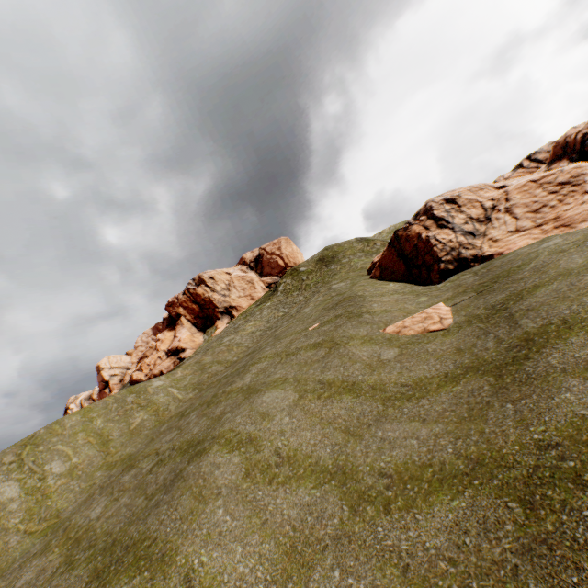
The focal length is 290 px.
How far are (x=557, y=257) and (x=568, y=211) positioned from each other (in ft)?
18.2

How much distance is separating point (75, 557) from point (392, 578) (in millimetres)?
9682

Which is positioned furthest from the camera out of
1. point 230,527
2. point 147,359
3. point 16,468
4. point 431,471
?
point 147,359

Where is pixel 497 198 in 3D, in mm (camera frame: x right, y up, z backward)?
(13346, 6236, -19281)

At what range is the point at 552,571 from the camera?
3.34 metres

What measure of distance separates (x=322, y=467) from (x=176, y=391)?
17.8 meters

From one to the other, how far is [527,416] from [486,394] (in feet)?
4.15

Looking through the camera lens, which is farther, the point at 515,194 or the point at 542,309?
the point at 515,194

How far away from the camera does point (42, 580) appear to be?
28.4 feet

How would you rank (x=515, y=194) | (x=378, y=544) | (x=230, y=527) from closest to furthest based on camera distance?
1. (x=378, y=544)
2. (x=230, y=527)
3. (x=515, y=194)

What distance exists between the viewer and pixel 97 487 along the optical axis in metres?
13.3

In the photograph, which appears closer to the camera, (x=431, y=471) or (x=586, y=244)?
(x=431, y=471)

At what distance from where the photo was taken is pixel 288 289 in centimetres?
4100

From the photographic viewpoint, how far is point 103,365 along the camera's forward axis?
5456cm

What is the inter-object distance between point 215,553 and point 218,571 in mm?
413

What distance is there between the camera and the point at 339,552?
5.13 metres

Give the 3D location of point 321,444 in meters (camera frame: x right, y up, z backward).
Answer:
(0.74, -4.12, -8.05)

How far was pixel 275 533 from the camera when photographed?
6000 mm

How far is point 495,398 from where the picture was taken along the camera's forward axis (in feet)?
20.7

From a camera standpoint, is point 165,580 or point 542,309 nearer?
point 165,580

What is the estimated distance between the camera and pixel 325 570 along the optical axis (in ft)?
16.3

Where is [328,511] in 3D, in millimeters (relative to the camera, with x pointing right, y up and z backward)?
(709, -4472, -6051)

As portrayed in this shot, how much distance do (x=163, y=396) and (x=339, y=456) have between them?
17671 millimetres
